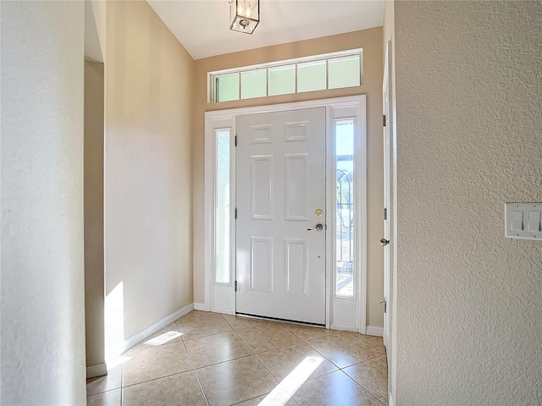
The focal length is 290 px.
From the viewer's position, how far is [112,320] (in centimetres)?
203

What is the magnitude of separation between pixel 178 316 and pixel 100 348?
903 mm

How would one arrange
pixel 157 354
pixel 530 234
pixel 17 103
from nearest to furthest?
pixel 17 103, pixel 530 234, pixel 157 354

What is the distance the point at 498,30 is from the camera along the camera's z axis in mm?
1127

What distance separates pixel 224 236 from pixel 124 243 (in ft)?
3.24

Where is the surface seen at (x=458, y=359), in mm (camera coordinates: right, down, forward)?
(773, 644, 1180)

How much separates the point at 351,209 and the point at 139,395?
1971mm

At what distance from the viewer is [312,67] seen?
2588 millimetres

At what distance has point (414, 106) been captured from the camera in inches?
48.8

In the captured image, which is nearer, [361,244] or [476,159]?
[476,159]

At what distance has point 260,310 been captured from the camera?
2725mm

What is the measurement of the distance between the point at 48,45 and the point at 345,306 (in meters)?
2.49

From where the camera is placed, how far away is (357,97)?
240 cm

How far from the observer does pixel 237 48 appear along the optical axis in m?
2.73

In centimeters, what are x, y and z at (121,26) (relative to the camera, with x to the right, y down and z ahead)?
(-108, -128, 207)

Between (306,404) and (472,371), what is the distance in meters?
0.86

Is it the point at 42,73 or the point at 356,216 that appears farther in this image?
the point at 356,216

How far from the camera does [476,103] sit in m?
1.15

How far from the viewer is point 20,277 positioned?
65 cm

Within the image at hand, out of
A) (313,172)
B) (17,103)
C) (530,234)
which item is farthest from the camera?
(313,172)

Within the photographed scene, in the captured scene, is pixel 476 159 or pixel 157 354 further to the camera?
pixel 157 354

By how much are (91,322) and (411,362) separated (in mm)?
1859

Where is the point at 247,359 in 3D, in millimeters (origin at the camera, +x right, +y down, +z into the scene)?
(-165, 1110, 2021)
